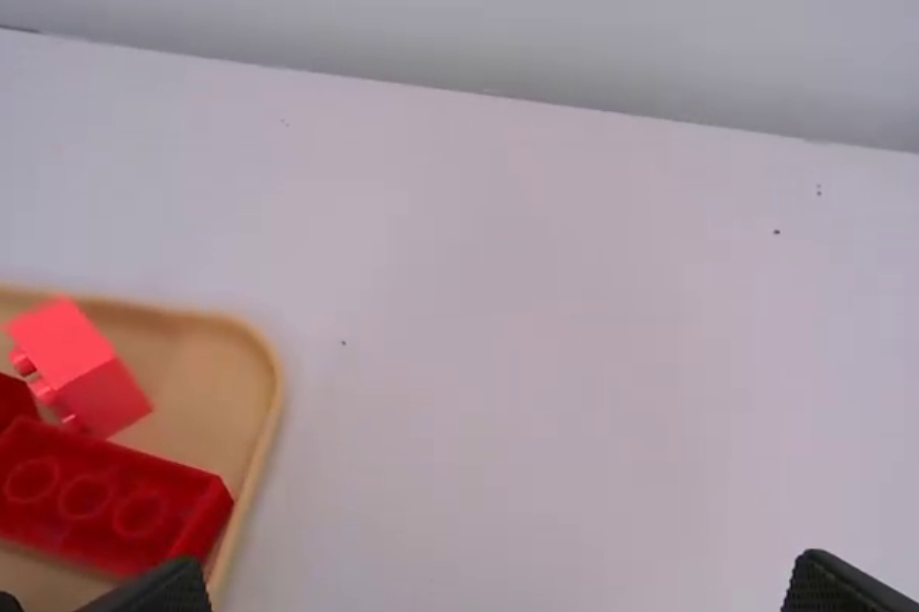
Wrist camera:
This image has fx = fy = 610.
- Reading the image from its top edge downward, does the red brick located at <105, 489> come after the pink-red block located at <87, 371>?
= yes
- To tow the red brick located at <105, 489> closer to the centre of the photo, which side of it should the rope be tied to, left or right?
= right
- If y coordinates were measured upward from the bottom edge of the photo, which of the pink-red block located at <87, 371> or the red brick located at <105, 489> would have the smaller y?
= the red brick
- To push the pink-red block located at <87, 371> away from the gripper, which side of it should your hand go on, left or right, as seen from the camera?
= right
- Would the centre of the photo get closer to the pink-red block located at <87, 371> if the pink-red block located at <87, 371> were nudged slightly rightward?
= yes
